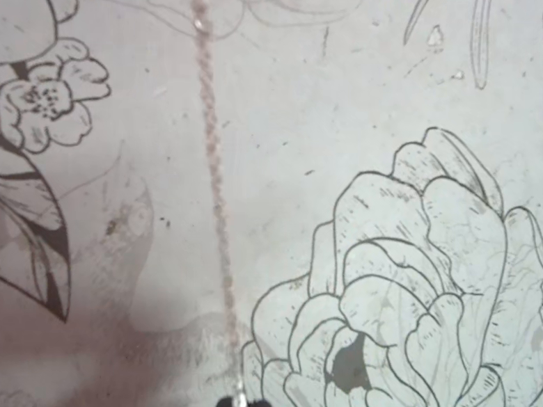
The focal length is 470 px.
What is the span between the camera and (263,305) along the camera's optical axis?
0.126 m

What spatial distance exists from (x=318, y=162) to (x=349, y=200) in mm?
15

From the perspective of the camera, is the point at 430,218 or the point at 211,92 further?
the point at 430,218

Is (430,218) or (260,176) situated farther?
(430,218)

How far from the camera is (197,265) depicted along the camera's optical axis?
0.117 meters

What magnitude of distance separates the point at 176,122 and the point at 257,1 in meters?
0.037

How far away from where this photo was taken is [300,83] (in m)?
0.125

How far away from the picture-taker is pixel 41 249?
101 millimetres

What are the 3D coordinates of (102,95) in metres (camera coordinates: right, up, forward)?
(-0.038, 0.023, 0.103)

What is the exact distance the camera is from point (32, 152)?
0.320ft

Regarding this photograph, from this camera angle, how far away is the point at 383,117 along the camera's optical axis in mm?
138

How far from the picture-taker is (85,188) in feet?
0.339

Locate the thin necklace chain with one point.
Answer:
(204,56)

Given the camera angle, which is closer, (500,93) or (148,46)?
(148,46)

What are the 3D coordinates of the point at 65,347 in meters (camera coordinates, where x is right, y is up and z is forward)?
(-0.046, -0.030, 0.105)

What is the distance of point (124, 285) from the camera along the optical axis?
0.359 feet

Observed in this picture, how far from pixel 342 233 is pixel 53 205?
0.076m

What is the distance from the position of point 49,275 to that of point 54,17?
5.3cm
